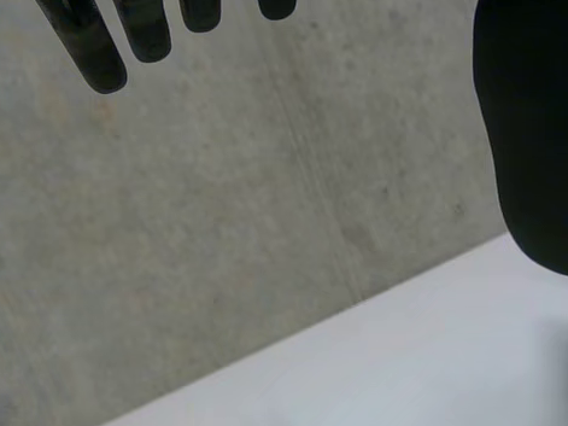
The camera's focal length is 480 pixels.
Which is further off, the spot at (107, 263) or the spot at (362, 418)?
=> the spot at (107, 263)
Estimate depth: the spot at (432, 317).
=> 634mm
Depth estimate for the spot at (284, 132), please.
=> 694mm
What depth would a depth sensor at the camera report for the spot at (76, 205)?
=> 646mm
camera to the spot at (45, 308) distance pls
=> 656mm
